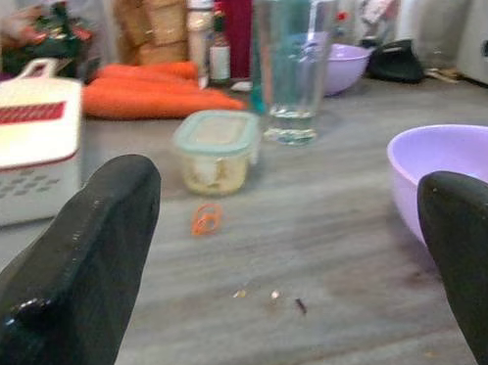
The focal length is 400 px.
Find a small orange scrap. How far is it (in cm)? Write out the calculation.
Pixel: (207, 219)
Edges: (193, 219), (220, 219)
Apparent span = 220 - 193 = 27 px
Real span: about 2.0 cm
Depth = focal length * real span / apparent span = 400 * 2.0 / 27 = 29.6 cm
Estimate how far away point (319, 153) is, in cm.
39.7
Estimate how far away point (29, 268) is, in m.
0.06
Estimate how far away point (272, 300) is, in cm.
21.6
